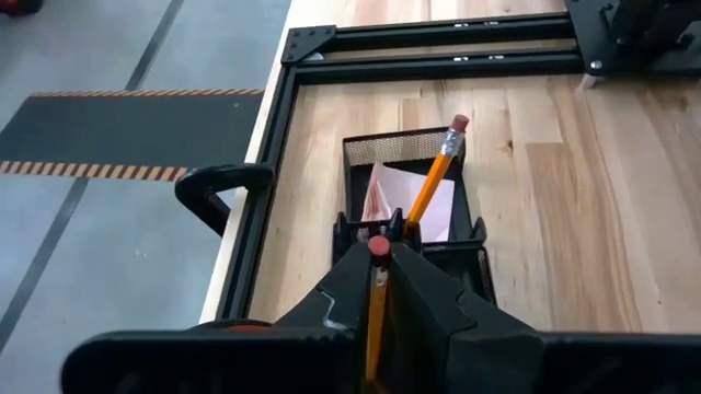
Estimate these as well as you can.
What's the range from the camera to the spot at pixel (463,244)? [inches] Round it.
That's 11 inches.

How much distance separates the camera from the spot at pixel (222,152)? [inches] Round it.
About 55 inches.

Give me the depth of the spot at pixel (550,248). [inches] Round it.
Maybe 11 inches.

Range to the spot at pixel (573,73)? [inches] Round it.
About 14 inches from the camera.

